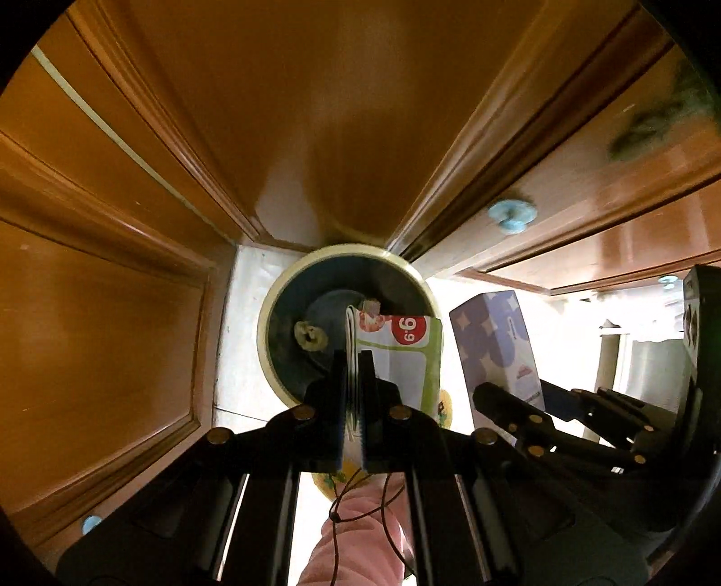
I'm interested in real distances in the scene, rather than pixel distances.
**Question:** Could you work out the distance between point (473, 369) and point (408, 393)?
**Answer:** 0.054 metres

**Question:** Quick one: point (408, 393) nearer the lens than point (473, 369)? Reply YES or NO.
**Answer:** YES

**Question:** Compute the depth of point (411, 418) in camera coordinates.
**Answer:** 0.075 metres

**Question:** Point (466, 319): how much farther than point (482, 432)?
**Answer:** 0.084 metres

